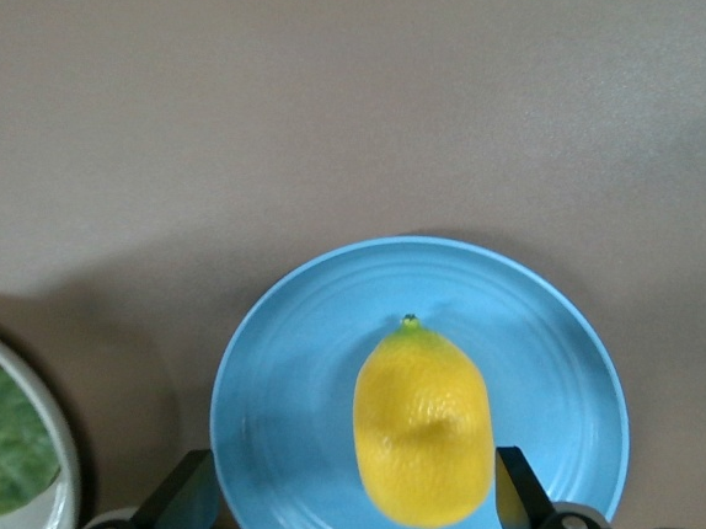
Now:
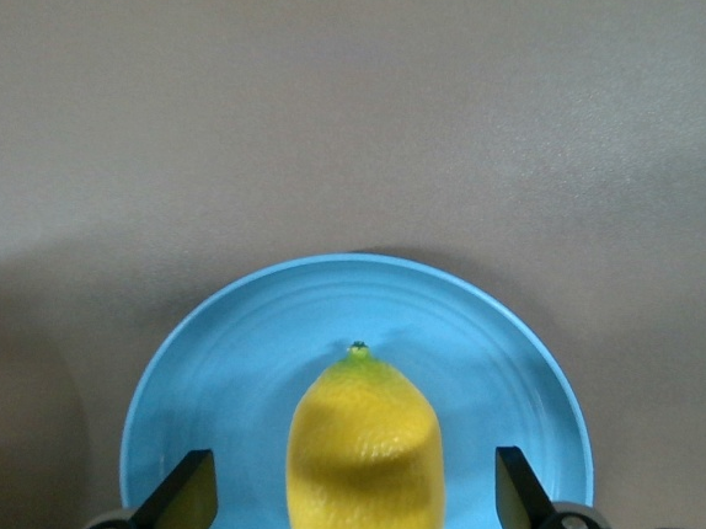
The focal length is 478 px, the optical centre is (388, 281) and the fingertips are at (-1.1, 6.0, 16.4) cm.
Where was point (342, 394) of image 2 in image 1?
[399, 358]
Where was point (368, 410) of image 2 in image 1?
[422, 371]
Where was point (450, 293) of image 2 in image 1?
[489, 267]
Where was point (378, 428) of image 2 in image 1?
[432, 386]
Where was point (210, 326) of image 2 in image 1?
[278, 308]
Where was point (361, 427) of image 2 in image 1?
[417, 385]
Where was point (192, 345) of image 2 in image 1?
[262, 327]
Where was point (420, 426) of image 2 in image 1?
[468, 384]
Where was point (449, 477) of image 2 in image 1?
[497, 431]
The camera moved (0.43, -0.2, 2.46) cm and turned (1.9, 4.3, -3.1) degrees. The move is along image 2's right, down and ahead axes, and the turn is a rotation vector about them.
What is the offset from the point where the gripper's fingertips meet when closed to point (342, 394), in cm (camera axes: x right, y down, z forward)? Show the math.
Same point in image 1: (399, 358)
Lens distortion: small
Corrected for the turn = (399, 358) rotated by (-1.9, -4.3, 3.1) degrees = (358, 374)
Shift in y = 374 - 394 = -20 px
Pixels from centre = 374 - 281 = 93 px
Depth = (focal length * move down - pixels from centre * move ahead) / shift = (478 * (-0.2) - 93 * 2.46) / (-20) = (-95.6 - 228.78) / (-20) = -324.38 / (-20) = 16.2 cm
Right of the camera = (x - centre x) * depth / focal length = (342 - 388) * 16.2 / 478 = -1.6 cm
Down from the camera = (y - centre y) * depth / focal length = (394 - 281) * 16.2 / 478 = 3.8 cm
Offset = (right, down, depth) - fingertips = (-1.6, 3.8, 16.2) - (-1.1, 6.0, 16.4) = (-0.5, -2.2, -0.2) cm
Between the fingers? no
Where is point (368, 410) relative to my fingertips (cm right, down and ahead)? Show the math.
Same point in image 1: (422, 371)
Lens distortion: small
Corrected for the turn = (422, 371) rotated by (-1.9, -4.3, 3.1) degrees = (381, 388)
Shift in y = 388 - 410 = -22 px
Pixels from centre = 388 - 281 = 107 px
Depth = (focal length * move down - pixels from centre * move ahead) / shift = (478 * (-0.2) - 107 * 2.46) / (-22) = (-95.6 - 263.22) / (-22) = -358.82 / (-22) = 16.3 cm
Right of the camera = (x - centre x) * depth / focal length = (368 - 388) * 16.3 / 478 = -0.7 cm
Down from the camera = (y - centre y) * depth / focal length = (410 - 281) * 16.3 / 478 = 4.4 cm
Offset = (right, down, depth) - fingertips = (-0.7, 4.4, 16.3) - (-1.1, 6.0, 16.4) = (0.4, -1.6, -0.1) cm
Between the fingers? maybe
